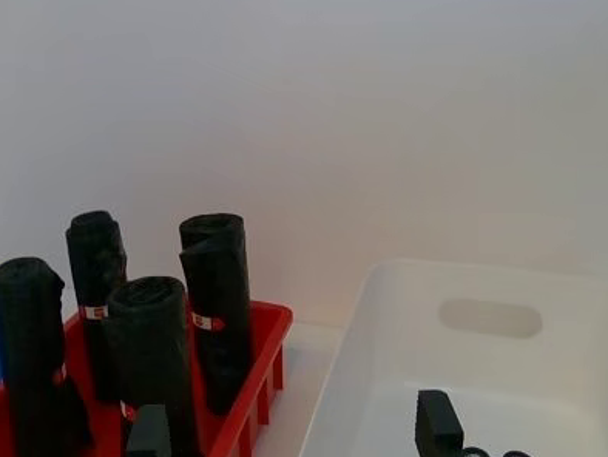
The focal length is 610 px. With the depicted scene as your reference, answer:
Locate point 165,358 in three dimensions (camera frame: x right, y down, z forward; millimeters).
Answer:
(-78, 74, 341)

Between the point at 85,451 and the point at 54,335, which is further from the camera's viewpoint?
the point at 85,451

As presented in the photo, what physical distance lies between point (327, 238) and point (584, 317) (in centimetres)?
23.1

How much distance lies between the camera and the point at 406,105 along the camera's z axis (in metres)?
0.517

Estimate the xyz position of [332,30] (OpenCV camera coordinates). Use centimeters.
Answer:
(2.3, -16.6, 50.8)

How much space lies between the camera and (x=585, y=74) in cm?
47.3

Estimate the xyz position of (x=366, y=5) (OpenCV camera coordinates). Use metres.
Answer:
(0.050, -0.181, 0.494)

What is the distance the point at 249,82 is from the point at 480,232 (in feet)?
0.805

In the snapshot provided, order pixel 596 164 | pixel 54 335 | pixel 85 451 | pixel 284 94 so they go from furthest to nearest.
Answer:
pixel 284 94, pixel 596 164, pixel 85 451, pixel 54 335

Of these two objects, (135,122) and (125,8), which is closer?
(125,8)

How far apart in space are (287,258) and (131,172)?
181 mm

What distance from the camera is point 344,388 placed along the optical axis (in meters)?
0.396

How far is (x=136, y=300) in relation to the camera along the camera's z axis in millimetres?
337

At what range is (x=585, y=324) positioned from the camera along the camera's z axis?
46.5 cm

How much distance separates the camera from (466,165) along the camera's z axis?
524mm

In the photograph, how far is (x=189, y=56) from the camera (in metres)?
0.549

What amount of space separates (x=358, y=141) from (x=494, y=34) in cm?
13.9

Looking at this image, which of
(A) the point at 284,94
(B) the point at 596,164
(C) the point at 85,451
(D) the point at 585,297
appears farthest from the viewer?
(A) the point at 284,94

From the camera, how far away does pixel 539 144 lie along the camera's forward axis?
50.2 cm

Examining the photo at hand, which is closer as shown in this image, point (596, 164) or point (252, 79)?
point (596, 164)

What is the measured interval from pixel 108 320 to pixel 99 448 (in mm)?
170

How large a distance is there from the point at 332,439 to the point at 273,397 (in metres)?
0.150

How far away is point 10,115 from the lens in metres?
0.620
